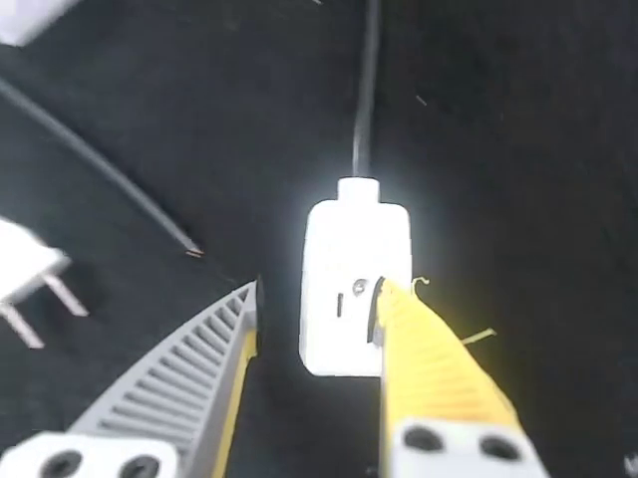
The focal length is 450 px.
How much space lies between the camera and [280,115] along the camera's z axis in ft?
0.46

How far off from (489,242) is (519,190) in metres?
0.02

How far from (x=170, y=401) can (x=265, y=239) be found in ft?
0.20

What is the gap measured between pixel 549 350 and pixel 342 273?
0.08 m

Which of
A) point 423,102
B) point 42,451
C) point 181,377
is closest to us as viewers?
point 42,451

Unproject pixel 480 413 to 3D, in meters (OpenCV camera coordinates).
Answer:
(0.031, 0.032, 0.081)

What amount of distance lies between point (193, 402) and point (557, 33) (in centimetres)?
16.6

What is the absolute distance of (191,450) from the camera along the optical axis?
0.244 ft

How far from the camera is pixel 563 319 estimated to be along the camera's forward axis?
152mm

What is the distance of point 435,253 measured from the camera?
0.481ft

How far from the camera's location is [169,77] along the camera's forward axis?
0.443ft

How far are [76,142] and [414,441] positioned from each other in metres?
0.12

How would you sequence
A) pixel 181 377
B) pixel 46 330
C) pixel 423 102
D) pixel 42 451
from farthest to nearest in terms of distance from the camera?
pixel 423 102 → pixel 46 330 → pixel 181 377 → pixel 42 451

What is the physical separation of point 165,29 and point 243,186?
0.171 feet

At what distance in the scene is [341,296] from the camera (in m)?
0.13

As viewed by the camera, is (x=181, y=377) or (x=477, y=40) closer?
(x=181, y=377)

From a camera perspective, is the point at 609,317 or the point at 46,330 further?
the point at 609,317

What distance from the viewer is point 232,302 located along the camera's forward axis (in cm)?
11.4

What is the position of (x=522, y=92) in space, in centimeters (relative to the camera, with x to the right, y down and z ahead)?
(7.3, -4.8, 15.5)

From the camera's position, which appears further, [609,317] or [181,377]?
[609,317]

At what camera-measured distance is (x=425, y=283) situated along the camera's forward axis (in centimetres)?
14.5

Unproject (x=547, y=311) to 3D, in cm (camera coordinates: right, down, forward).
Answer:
(8.0, 2.6, 15.1)

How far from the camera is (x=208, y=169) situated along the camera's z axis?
0.14m
